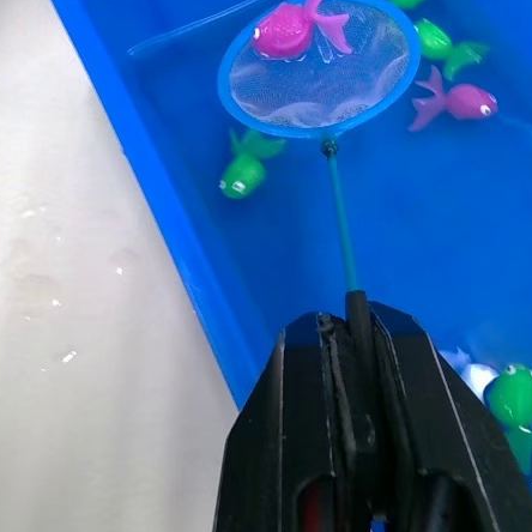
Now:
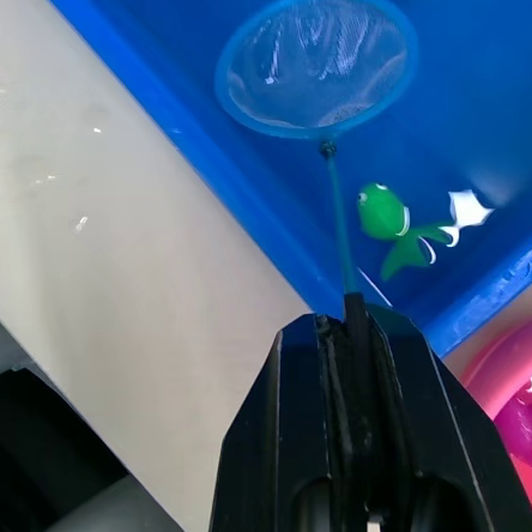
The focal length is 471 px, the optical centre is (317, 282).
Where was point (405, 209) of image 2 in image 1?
hidden
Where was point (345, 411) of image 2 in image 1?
on the gripper
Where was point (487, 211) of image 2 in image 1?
hidden
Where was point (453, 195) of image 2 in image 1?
hidden
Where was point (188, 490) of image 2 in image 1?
out of view
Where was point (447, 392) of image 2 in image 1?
on the gripper
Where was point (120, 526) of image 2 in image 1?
out of view
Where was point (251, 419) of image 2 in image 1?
on the gripper
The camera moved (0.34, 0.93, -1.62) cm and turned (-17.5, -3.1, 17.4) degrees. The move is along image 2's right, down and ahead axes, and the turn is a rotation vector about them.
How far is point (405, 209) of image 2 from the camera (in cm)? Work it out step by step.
Same point in image 1: hidden, so can't triangulate
Estimated depth ≈ 19.1 cm
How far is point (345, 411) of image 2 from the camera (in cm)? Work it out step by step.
Same point in image 1: it moves with the camera, so can't triangulate
Estimated depth ≈ 6.6 cm
